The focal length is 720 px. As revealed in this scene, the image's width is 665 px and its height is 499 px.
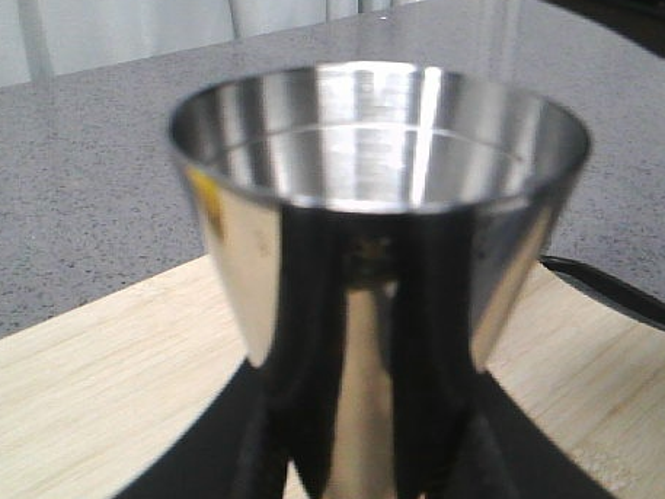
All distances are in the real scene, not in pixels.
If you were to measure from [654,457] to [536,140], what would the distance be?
0.636ft

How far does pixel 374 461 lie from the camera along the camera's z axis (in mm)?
88

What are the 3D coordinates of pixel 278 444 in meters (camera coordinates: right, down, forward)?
(-0.007, 0.024, 0.092)

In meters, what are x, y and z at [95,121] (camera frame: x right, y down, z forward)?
(-0.169, -0.092, 0.515)

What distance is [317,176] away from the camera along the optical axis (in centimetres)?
10.3

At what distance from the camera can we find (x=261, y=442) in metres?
0.084

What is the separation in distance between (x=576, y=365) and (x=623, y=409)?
2.5 centimetres

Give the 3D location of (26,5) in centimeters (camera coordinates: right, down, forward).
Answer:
(-24.6, -19.7, 57.8)

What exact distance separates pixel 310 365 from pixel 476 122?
1.62 inches

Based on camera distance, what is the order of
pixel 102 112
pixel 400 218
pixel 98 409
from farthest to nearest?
pixel 102 112 > pixel 98 409 > pixel 400 218

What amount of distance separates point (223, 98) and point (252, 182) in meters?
0.012

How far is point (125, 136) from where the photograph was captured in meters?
0.495

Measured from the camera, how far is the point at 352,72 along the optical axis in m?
0.101

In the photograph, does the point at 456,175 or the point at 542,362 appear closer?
the point at 456,175

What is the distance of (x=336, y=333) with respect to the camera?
0.072 m

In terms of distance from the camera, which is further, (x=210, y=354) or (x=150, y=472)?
(x=210, y=354)

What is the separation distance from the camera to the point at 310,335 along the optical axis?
0.242ft

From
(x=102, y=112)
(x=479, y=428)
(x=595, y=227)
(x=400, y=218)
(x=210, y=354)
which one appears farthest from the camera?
(x=102, y=112)

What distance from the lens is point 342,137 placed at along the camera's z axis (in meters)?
0.104

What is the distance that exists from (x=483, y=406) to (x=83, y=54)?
607mm

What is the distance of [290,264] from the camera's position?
0.068 metres

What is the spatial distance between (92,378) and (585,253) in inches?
9.78

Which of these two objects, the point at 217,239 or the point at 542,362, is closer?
the point at 217,239
